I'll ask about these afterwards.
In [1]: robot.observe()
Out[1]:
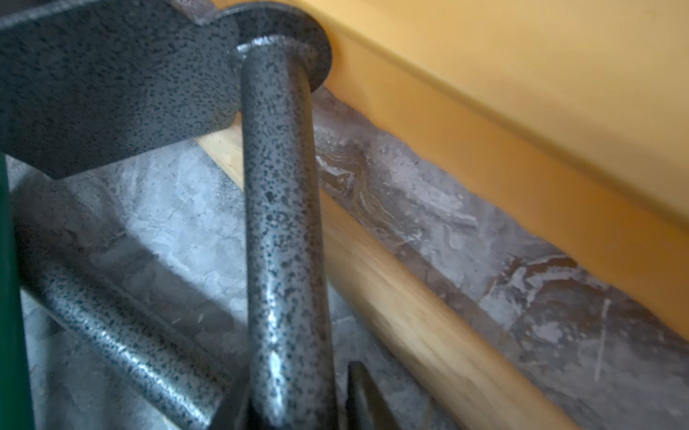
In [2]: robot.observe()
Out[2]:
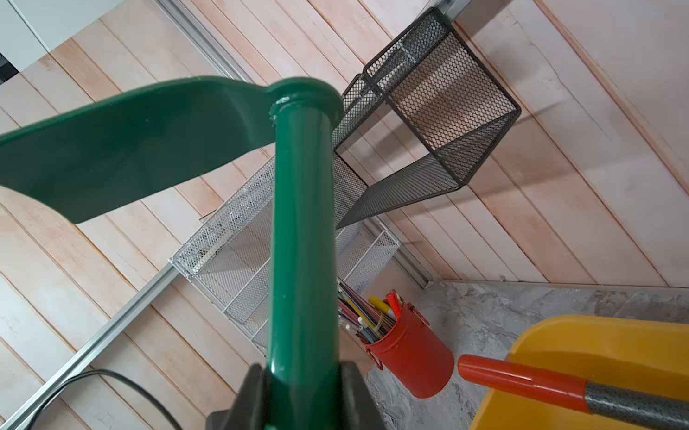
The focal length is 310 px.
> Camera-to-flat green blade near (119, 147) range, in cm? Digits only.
11.7
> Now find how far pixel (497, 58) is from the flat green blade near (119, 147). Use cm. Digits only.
39.6
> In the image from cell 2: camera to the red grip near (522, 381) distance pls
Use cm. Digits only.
31.2
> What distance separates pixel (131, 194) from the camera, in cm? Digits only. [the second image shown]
14.1
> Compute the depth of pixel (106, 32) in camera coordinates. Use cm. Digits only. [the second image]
63.0
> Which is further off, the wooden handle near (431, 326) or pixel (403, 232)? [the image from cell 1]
pixel (403, 232)
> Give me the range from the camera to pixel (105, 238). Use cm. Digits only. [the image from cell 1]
14.2
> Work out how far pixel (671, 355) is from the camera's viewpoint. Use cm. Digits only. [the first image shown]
11.5
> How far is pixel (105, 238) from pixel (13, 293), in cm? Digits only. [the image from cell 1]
4.1
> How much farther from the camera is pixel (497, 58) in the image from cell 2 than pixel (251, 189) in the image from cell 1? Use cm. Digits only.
28.6
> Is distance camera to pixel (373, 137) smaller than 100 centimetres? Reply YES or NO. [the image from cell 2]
YES
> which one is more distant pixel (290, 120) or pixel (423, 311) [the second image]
pixel (423, 311)
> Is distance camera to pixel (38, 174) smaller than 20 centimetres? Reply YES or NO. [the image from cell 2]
YES
